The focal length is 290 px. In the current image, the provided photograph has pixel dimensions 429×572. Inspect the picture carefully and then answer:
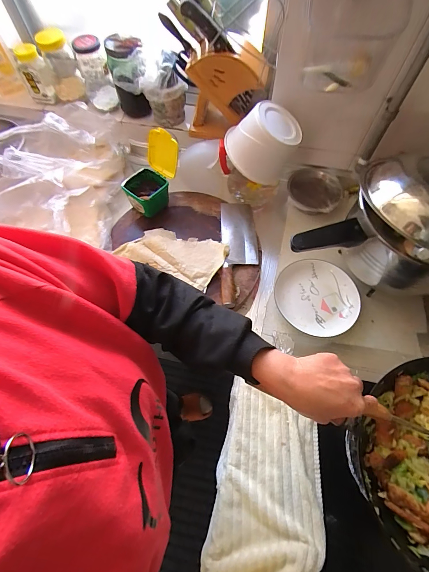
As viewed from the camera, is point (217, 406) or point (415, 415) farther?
point (217, 406)

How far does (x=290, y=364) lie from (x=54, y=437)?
24.7 cm

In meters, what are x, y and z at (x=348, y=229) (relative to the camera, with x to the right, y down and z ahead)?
(0.253, -0.108, 0.543)

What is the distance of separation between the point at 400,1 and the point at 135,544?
0.884 meters

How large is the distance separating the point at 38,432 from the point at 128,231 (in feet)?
2.113

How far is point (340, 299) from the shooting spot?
0.708 m

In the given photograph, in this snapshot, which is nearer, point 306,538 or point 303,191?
point 306,538

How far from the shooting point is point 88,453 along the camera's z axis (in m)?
0.211

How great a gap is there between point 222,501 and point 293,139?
77.6 centimetres

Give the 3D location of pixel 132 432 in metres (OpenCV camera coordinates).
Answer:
(-0.077, 0.139, 0.271)

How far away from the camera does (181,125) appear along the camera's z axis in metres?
0.846

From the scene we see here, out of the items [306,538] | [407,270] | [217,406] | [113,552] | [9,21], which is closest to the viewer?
[113,552]

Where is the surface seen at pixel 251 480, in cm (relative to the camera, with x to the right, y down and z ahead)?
(7.0, 37.1, 54.7)

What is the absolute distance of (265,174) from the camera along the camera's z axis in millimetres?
703

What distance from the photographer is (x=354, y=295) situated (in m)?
0.700

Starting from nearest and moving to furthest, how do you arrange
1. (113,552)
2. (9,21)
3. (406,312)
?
(113,552)
(406,312)
(9,21)

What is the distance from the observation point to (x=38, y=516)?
0.165 metres

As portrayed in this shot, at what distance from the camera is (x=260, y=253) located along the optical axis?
0.747 metres

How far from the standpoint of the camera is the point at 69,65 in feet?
2.793

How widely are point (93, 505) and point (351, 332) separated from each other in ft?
2.107

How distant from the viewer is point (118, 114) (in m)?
0.859

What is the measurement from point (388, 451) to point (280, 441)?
0.611 ft
